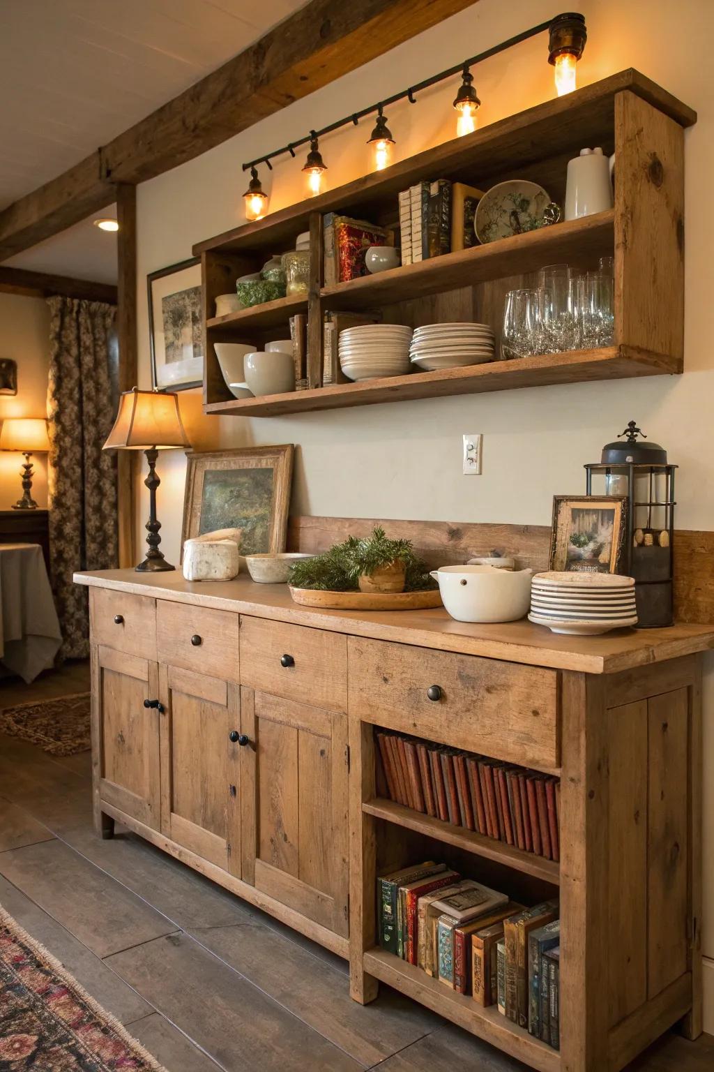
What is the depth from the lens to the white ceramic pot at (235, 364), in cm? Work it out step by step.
Opposite edges: (227, 343), (227, 387)
Physical size across the line of sight ≈ 14.7 cm
Size in the image = 387 − 343 = 44 px
Focal length ≈ 830 px
Distance = focal length × physical size ÷ size in the image = 830 × 14.7 ÷ 44 = 277.3 cm
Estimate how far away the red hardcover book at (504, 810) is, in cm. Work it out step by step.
Opposite edges: (498, 768), (510, 844)
Physical size across the line of sight ≈ 15.3 cm
Size in the image = √((510 − 498)² + (844 − 768)²) = 77 px
Distance = focal length × physical size ÷ size in the image = 830 × 15.3 ÷ 77 = 164.9 cm
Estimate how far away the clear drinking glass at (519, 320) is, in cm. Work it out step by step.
Opposite edges: (521, 289), (521, 358)
Physical size across the line of sight ≈ 16.2 cm
Size in the image = 358 − 289 = 69 px
Distance = focal length × physical size ÷ size in the image = 830 × 16.2 ÷ 69 = 194.9 cm
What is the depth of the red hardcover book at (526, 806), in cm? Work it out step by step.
Opposite edges: (524, 771), (531, 852)
Physical size across the line of sight ≈ 15.7 cm
Size in the image = √((531 − 524)² + (852 − 771)²) = 81 px
Distance = focal length × physical size ÷ size in the image = 830 × 15.7 ÷ 81 = 160.9 cm
